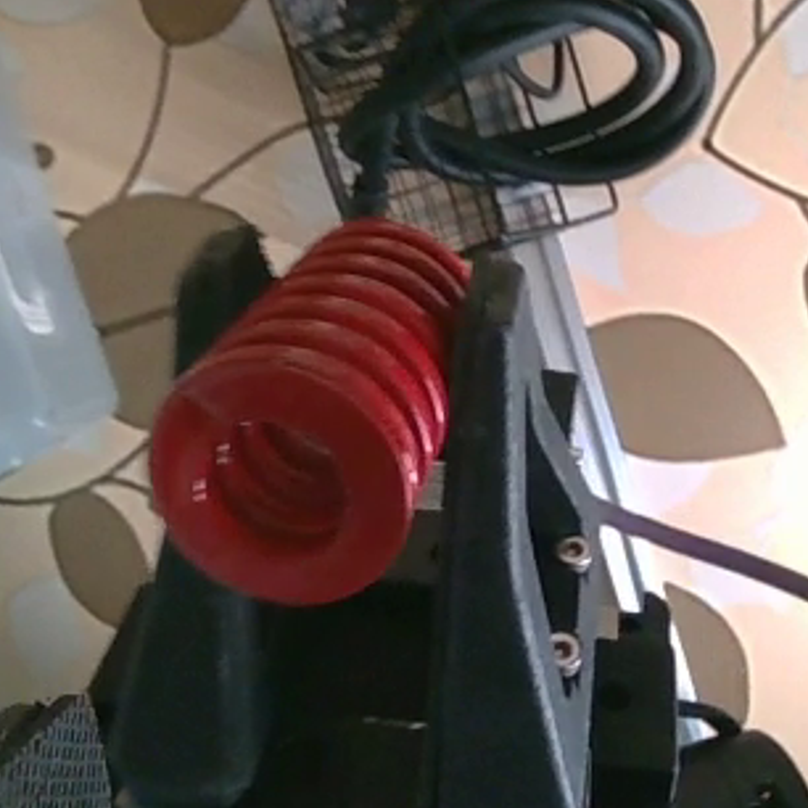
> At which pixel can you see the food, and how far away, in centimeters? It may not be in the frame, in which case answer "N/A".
N/A
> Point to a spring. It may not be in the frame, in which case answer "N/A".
(x=318, y=418)
